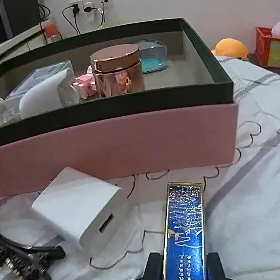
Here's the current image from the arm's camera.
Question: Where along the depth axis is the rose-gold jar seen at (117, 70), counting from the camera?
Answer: 21.3 centimeters

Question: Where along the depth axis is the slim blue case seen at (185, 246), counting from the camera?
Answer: 10.6 centimeters

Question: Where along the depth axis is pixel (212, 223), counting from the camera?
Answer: 12.7 centimeters

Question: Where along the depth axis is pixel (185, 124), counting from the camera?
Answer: 14.6 centimeters

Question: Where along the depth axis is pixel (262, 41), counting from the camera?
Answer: 101.0 centimeters

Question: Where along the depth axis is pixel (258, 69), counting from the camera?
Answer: 28.0 centimeters

